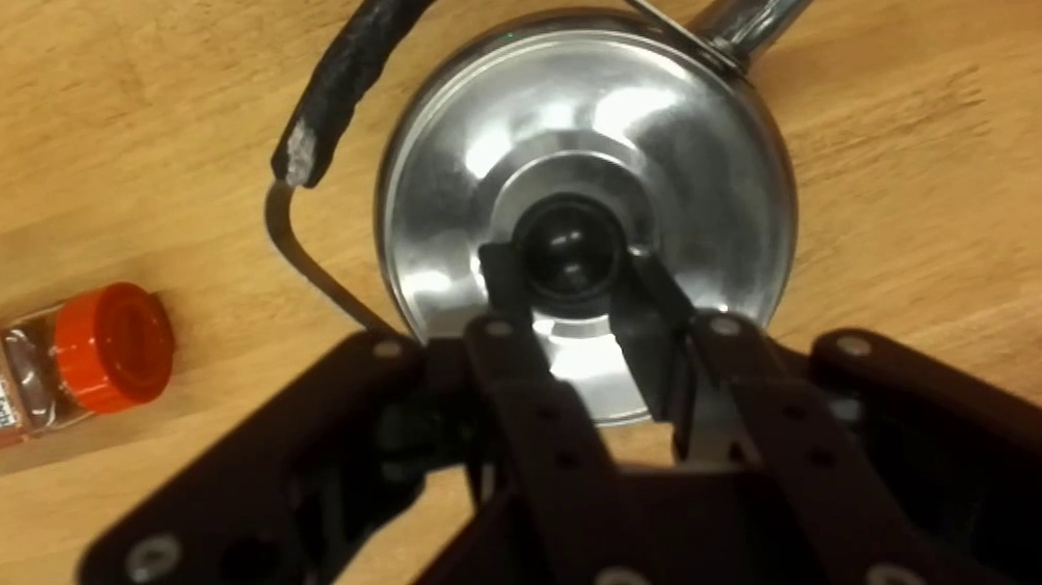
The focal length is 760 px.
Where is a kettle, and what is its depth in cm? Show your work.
Position in the image: (592, 116)
Endpoints: (331, 42), (791, 167)
Apparent span = √((791 − 331)² + (167 − 42)²) = 477 px
Actual span ≈ 11.7 cm
Depth = focal length × actual span / apparent span = 760 × 11.7 / 477 = 18.6 cm
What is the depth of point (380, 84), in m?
0.265
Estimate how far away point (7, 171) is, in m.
0.292
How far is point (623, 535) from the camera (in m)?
0.074
